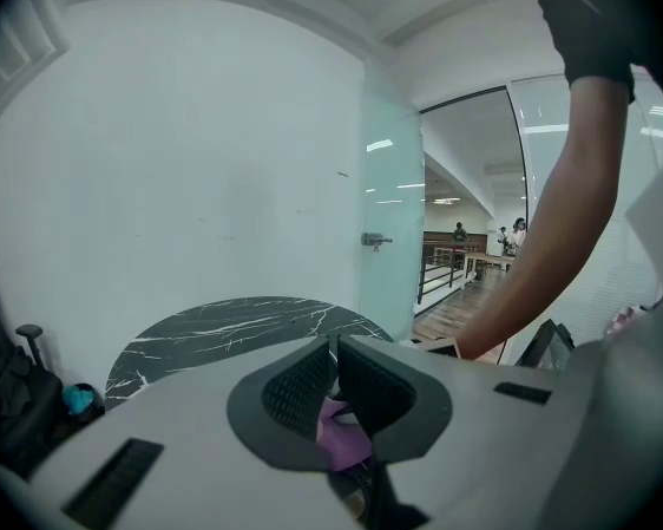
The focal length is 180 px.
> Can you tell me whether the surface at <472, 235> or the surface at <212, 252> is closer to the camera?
Between the surface at <472, 235> and the surface at <212, 252>, the one that comes first in depth is the surface at <212, 252>.
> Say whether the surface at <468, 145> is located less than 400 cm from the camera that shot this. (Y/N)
Y
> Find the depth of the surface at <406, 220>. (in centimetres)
Measured from the camera, the surface at <406, 220> is 140.8 cm away.
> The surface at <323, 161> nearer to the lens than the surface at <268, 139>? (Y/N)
N
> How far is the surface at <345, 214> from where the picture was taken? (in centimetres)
The range from the camera to the surface at <345, 214> is 105.1 cm.
